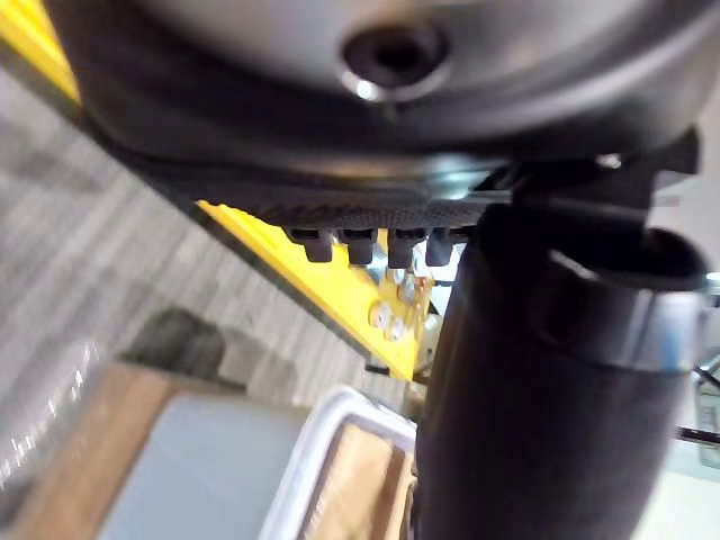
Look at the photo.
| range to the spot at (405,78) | 4.4 cm. |
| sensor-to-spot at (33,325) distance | 61.9 cm. |
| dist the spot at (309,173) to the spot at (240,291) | 106.7 cm. |
